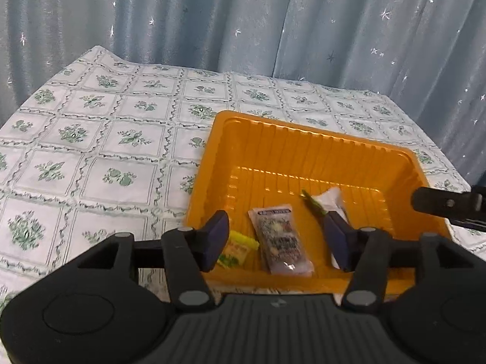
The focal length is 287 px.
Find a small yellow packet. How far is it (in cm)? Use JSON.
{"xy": [237, 249], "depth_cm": 26.4}
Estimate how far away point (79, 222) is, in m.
0.238
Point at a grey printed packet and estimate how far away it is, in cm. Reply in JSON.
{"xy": [281, 240], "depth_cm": 27.0}
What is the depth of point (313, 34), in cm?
67.1
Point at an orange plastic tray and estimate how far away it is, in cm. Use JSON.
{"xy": [316, 142], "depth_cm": 35.5}
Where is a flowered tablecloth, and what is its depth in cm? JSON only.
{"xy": [75, 154], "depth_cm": 30.3}
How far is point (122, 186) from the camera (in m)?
0.291
